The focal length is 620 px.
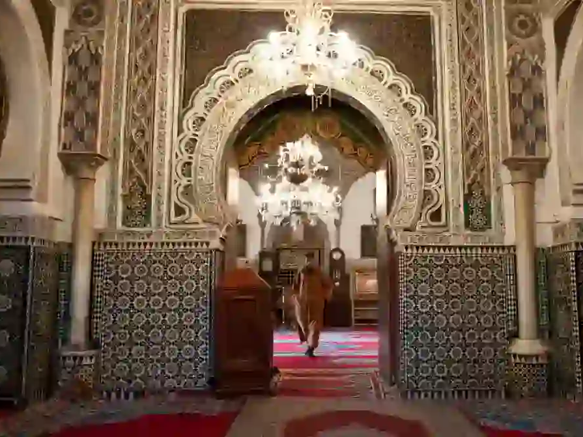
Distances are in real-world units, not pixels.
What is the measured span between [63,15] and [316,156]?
431cm

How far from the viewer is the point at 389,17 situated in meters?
4.68

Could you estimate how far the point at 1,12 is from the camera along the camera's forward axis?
3718mm

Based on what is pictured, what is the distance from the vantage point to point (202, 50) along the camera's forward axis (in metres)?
4.66

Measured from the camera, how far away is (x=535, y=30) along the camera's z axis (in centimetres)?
426

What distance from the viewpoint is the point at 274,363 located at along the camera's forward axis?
609 centimetres

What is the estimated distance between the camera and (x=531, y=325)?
4.07 meters

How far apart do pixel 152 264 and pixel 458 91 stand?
8.27 ft

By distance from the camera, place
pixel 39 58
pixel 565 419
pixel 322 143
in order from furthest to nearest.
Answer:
pixel 322 143, pixel 39 58, pixel 565 419

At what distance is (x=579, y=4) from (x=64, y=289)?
12.6ft

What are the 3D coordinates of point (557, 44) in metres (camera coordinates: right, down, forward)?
(1.79, -1.17, 4.08)

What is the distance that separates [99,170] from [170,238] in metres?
0.69

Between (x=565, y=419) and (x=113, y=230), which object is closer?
(x=565, y=419)

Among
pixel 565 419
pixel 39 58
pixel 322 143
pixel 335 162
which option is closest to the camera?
pixel 565 419

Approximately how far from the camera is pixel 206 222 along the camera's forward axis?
4.45 metres

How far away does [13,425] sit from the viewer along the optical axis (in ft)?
11.0

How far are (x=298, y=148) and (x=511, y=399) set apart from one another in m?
4.53

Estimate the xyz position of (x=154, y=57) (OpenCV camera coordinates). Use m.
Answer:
(-1.00, -1.17, 4.59)

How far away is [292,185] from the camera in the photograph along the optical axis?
32.0 ft

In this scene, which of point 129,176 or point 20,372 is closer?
point 20,372

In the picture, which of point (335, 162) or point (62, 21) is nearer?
point (62, 21)

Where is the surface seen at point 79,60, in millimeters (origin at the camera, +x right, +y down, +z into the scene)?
(-1445, -1075, 4321)

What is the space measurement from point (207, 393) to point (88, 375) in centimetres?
78
